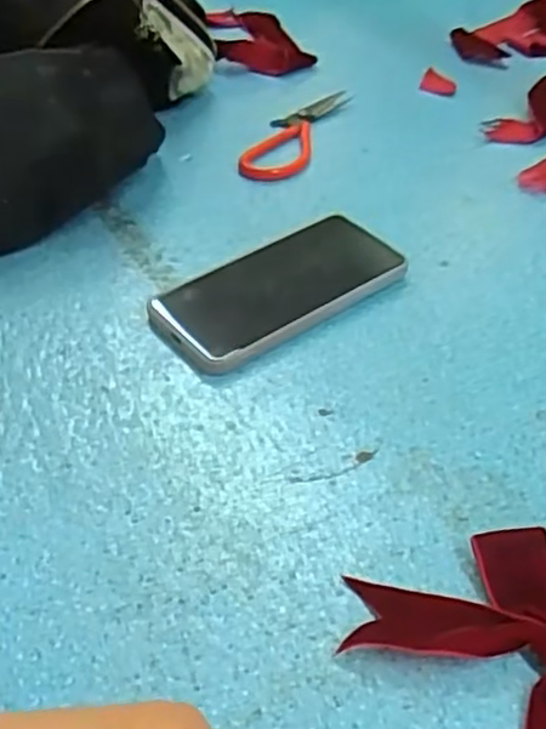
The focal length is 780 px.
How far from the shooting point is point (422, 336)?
0.486 metres

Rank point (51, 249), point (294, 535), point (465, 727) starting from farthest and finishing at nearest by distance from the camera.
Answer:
point (51, 249) → point (294, 535) → point (465, 727)

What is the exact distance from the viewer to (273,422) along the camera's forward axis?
43.5 centimetres

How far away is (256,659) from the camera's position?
33.2 centimetres

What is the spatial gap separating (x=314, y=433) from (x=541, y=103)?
43.5 centimetres

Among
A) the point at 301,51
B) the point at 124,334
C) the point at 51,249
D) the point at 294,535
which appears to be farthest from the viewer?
the point at 301,51

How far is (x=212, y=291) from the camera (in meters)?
0.506

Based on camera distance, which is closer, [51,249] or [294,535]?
[294,535]

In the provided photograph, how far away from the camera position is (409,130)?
0.690 meters

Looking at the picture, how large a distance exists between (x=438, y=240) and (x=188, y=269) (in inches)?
7.10

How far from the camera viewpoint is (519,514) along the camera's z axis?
0.388m

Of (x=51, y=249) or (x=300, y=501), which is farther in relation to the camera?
(x=51, y=249)

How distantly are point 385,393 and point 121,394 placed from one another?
0.151 meters

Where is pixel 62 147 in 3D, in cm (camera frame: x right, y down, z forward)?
(-13.5, -13.9, 52.1)

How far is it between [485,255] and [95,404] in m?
0.289

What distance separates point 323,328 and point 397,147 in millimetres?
252

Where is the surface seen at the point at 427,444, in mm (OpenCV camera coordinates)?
(85, 44, 423)

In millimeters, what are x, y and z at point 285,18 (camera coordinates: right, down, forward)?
(14, -357, 837)

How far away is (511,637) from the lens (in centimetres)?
32.7

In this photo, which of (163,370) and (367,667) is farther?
(163,370)

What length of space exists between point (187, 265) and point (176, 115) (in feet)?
0.693

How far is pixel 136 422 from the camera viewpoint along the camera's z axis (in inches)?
17.11

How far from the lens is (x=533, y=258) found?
543mm
